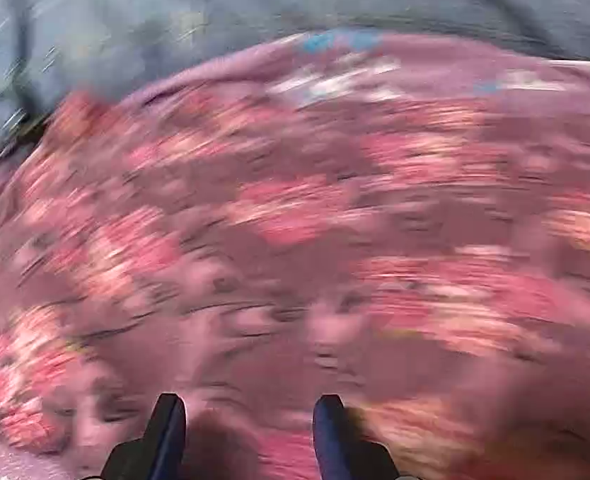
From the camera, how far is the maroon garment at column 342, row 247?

16.6 centimetres

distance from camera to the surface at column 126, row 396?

12.6 centimetres

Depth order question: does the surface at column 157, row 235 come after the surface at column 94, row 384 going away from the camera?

yes

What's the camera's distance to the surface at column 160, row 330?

14.6 centimetres

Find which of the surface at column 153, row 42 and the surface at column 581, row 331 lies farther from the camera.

the surface at column 153, row 42

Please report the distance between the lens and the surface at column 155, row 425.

9.0 centimetres

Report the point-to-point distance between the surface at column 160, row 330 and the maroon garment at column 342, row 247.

7.4 centimetres

